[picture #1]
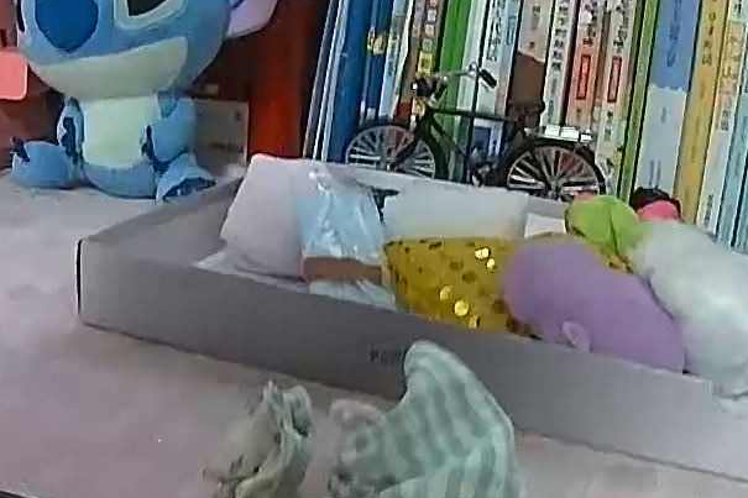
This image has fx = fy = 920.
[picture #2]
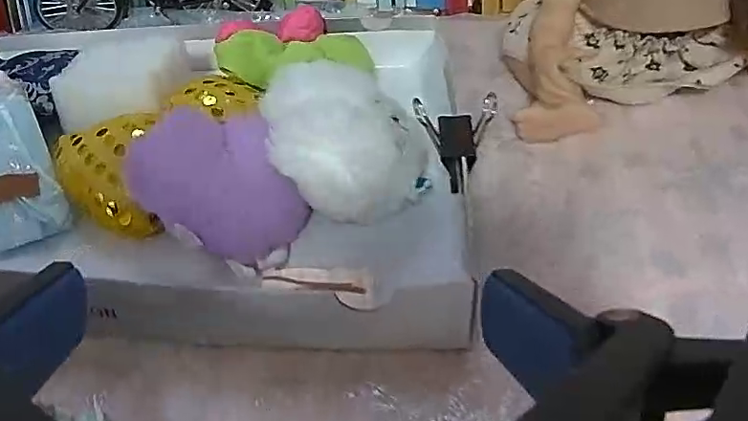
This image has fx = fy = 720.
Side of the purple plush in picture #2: left.
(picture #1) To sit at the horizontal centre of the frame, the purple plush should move left.
